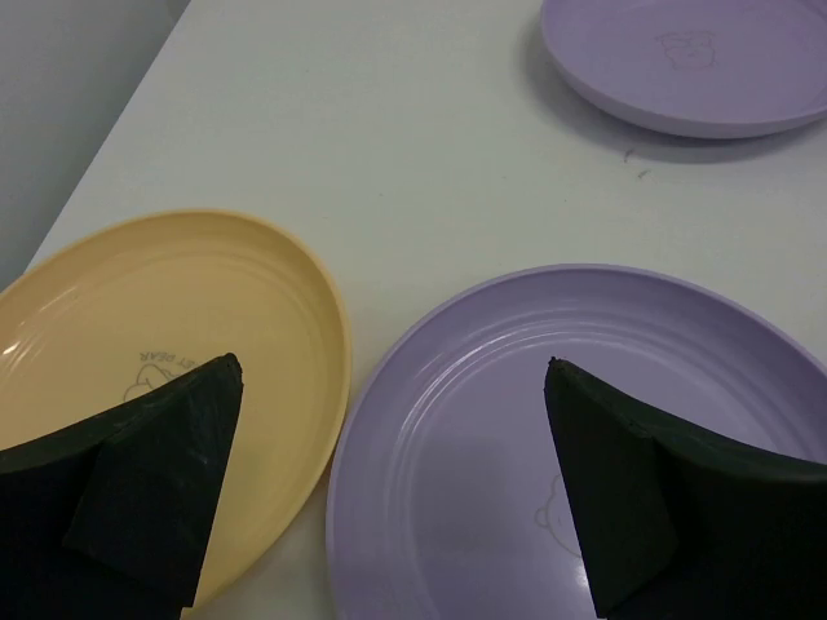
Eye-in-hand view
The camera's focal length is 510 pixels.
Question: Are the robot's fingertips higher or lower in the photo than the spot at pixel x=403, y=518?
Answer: The robot's fingertips are higher in the photo.

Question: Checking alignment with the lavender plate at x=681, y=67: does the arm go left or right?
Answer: That's right.

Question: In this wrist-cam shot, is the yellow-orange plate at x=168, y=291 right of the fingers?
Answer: No

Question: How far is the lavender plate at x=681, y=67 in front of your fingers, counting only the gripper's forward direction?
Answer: The lavender plate at x=681, y=67 is 0.243m ahead.

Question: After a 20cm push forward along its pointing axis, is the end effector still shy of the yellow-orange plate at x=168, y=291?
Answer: No

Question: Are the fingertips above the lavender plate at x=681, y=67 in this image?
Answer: No.

